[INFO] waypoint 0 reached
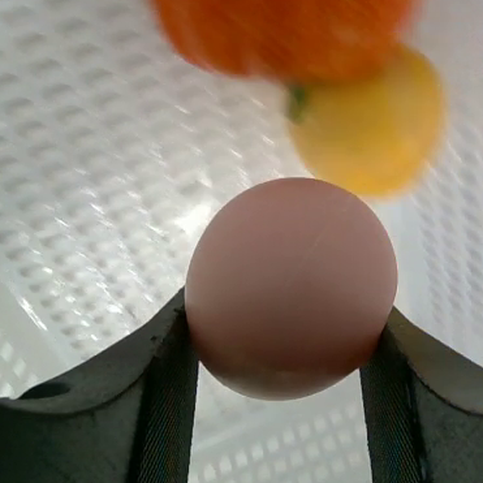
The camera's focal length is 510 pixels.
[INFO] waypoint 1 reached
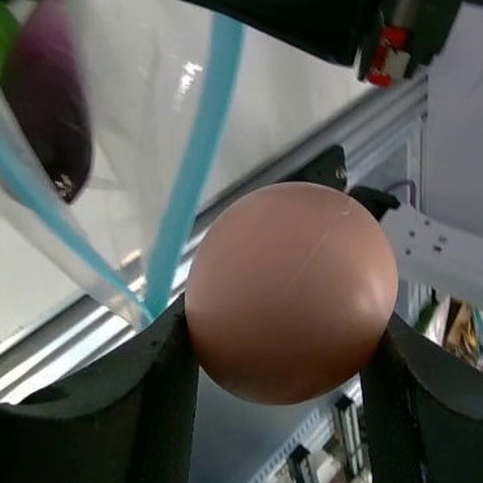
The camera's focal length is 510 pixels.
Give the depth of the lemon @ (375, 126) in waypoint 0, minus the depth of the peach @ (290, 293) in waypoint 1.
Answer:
0.068 meters
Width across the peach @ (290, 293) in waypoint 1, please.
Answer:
approximately 0.052 meters
